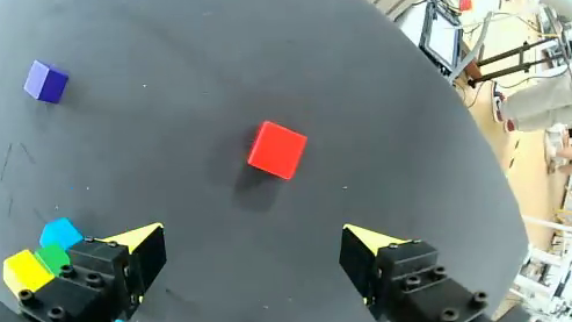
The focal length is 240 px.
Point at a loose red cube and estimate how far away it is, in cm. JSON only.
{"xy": [276, 148], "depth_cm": 15.7}
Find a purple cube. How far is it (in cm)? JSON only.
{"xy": [44, 81], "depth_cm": 15.3}
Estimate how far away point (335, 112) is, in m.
0.19
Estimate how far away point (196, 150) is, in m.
0.18
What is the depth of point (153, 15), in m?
0.19
